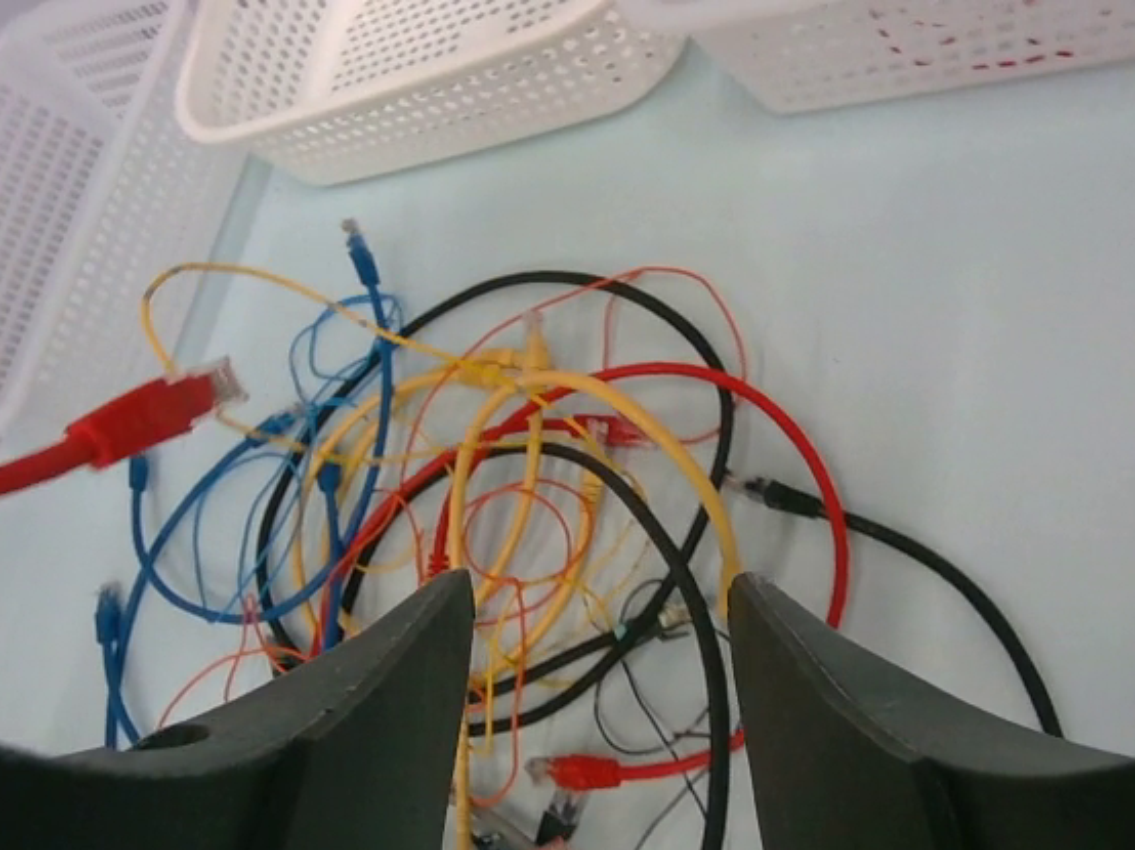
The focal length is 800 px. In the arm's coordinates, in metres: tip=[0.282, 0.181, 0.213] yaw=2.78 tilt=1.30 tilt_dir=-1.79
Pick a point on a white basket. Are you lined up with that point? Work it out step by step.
White basket: at (461, 87)
Going straight down, the gripper lands at: (835, 701)
Error right in the picture ≈ -0.141 m
Error up in the picture ≈ 0.314 m
Picture right, in the arm's axes = (cos(yaw), sin(yaw)) = (cos(2.78), sin(2.78)) = (-0.935, 0.354)
Picture up, in the arm's axes = (-sin(yaw), cos(yaw)) = (-0.354, -0.935)
Move = error right × picture right + error up × picture up = -0.141 × (-0.935, 0.354) + 0.314 × (-0.354, -0.935) = (0.021, -0.344) m
New position = tip + move = (0.282, 0.181) + (0.021, -0.344) = (0.303, -0.163) m
Length of the move = √(0.021² + (-0.344)²) = 0.345 m
Lined up (within 0.02 m)? 0.345 ≥ 0.02, so no
